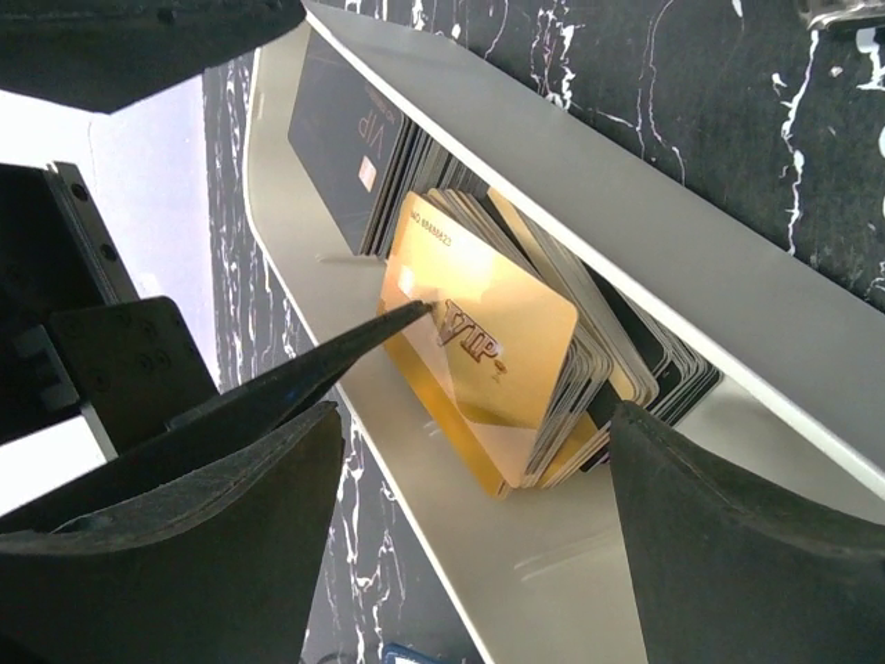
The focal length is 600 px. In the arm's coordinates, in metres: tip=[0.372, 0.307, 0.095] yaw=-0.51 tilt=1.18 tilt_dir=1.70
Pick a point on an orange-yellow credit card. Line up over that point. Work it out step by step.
Orange-yellow credit card: pixel (479, 356)
Spot straight below the gripper: (506, 402)
Offset right in the image ≈ -0.011 m
Offset up in the image ≈ 0.011 m
Image right, in the arm's axes = (cos(yaw), sin(yaw)) = (cos(-0.51), sin(-0.51)) = (0.873, -0.488)
Image up, in the arm's axes = (-sin(yaw), cos(yaw)) = (0.488, 0.873)
Move = offset right × image right + offset up × image up = -0.011 × (0.873, -0.488) + 0.011 × (0.488, 0.873) = (-0.004, 0.015) m
New position = tip + move = (0.372, 0.307) + (-0.004, 0.015) = (0.368, 0.322) m
Distance to move = √((-0.004)² + 0.015²) = 0.016 m
Already lined up (within 0.02 m)? 0.016 < 0.02, so yes
